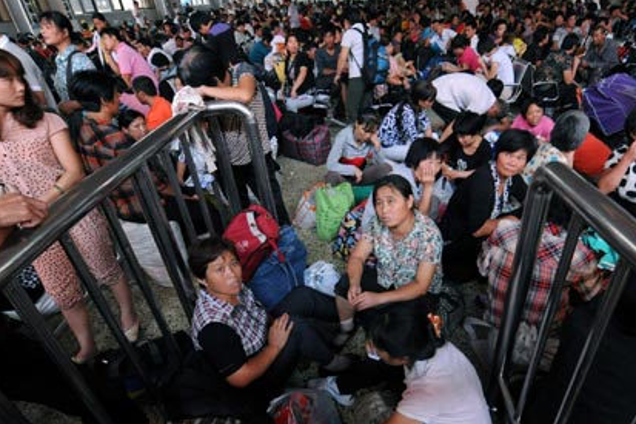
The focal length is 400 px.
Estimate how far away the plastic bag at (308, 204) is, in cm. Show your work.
Edge pixels: (317, 181), (305, 230)
Real size ≈ 41.7 cm
Size in pixels = √((317 - 305)² + (230 - 181)²) = 50 px
Depth = focal length · real size / size in pixels = 400 · 41.7 / 50 = 333.6 cm
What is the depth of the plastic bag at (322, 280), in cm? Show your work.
Edge pixels: (304, 270), (339, 281)
Real size ≈ 23.0 cm
Size in pixels = √((339 - 304)² + (281 - 270)²) = 37 px
Depth = focal length · real size / size in pixels = 400 · 23.0 / 37 = 248.6 cm
